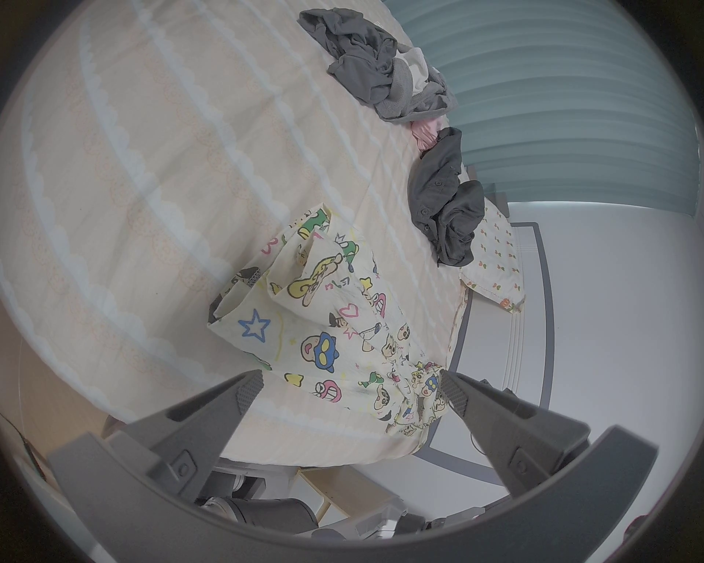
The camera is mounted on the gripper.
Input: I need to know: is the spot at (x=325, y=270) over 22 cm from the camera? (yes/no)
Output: No
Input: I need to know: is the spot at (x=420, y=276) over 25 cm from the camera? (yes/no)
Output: Yes
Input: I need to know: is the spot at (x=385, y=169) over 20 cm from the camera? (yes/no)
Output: Yes
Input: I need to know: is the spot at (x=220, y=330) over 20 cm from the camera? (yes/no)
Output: No
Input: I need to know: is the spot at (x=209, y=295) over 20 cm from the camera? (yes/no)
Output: No
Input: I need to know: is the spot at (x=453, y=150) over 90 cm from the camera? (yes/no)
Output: No
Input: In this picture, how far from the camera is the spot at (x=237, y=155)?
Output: Roughly 13.4 cm
